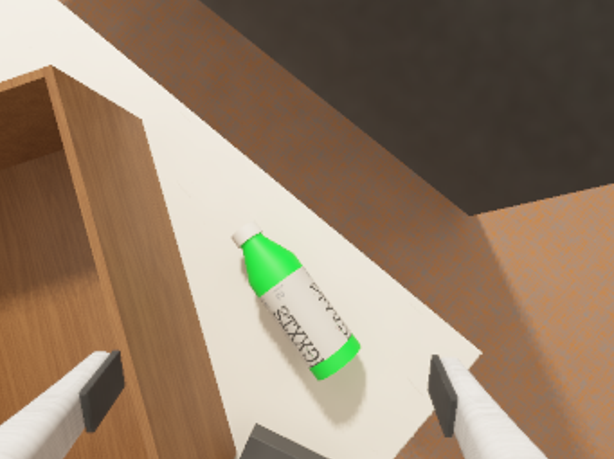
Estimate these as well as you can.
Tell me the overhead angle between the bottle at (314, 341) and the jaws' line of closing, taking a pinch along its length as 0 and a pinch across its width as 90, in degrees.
53
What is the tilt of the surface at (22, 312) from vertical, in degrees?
90
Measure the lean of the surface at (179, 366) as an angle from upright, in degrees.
0
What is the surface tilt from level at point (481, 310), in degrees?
0
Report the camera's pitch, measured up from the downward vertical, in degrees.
6
